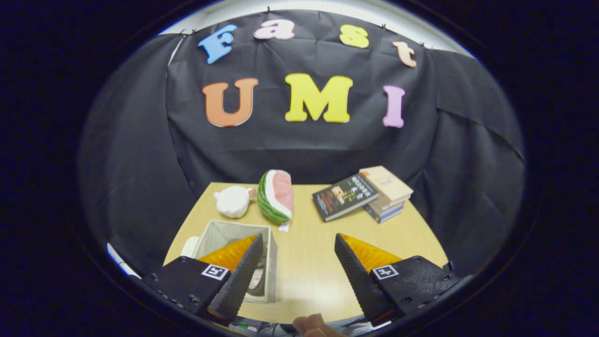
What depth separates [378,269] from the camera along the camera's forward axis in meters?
0.067

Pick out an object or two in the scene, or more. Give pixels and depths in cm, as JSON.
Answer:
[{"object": "open white fabric storage box", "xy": [223, 232], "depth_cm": 39.4}, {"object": "pale wooden desk", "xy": [309, 262], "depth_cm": 41.2}, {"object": "plush watermelon slice", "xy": [277, 195], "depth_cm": 56.2}, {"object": "white pouch", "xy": [232, 201], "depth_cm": 54.5}]

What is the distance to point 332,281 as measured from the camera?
0.339m

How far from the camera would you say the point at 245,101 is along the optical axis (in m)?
0.681

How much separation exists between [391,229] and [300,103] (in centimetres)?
82.7

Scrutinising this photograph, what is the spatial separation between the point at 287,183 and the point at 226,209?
11.75 inches

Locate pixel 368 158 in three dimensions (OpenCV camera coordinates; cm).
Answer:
(40.4, -9.0, 87.5)

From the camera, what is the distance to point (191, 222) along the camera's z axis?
493mm

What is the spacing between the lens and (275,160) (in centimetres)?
85.7

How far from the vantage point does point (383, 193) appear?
0.560m

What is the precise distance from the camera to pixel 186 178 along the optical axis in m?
0.860

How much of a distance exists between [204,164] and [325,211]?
2.721ft

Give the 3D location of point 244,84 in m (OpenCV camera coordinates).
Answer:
(-0.318, -0.531, 0.631)

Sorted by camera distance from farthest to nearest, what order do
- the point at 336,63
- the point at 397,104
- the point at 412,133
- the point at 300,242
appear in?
the point at 412,133 > the point at 397,104 > the point at 336,63 > the point at 300,242

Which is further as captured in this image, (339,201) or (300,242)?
(339,201)

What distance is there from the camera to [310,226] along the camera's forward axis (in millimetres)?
567

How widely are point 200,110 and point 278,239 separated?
884mm

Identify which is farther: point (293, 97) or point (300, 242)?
point (293, 97)
